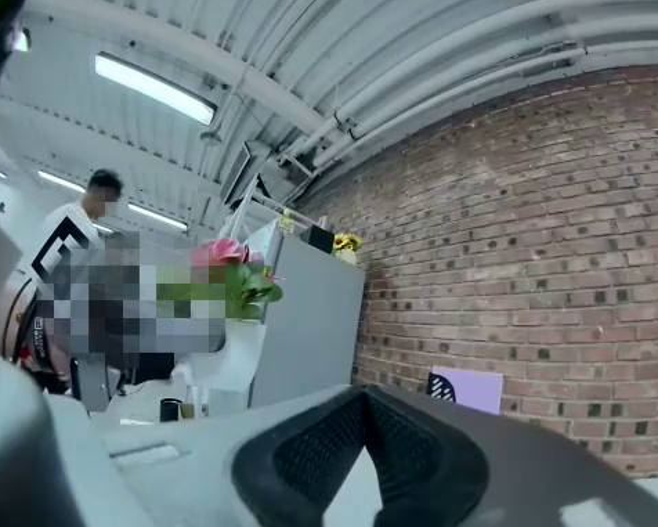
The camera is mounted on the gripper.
The point at (274, 244) appears at a camera distance of 0.81 m.
The direct distance between the point at (524, 397) and the point at (237, 170) works out to 2.92 m.
Checking the point at (524, 397) against the point at (407, 87), the one with less depth is the point at (524, 397).
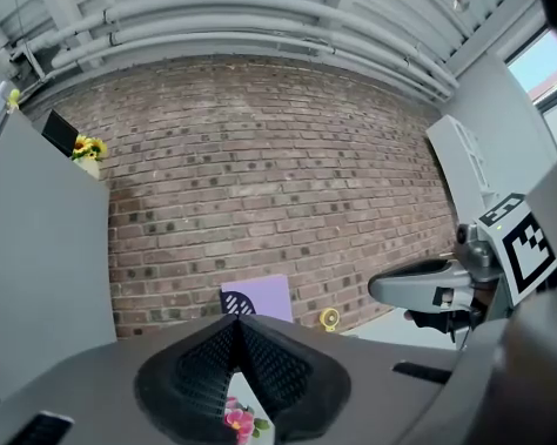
The point at (250, 96) appears at a camera distance of 0.92 m.
The direct distance between the point at (192, 83) and the point at (93, 172) works out to 0.80 m.
Checking the point at (324, 277) against the point at (334, 94), the one with less depth is the point at (324, 277).
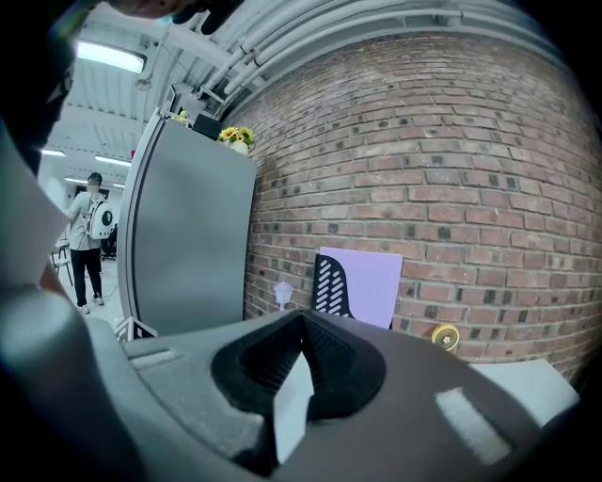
The point at (218, 191) appears at a camera distance of 0.57 m.
The direct distance between the point at (339, 162) and the point at (364, 164) works out to 0.11 m.
Checking the point at (364, 164) against the point at (398, 206), the one with less depth is the point at (398, 206).
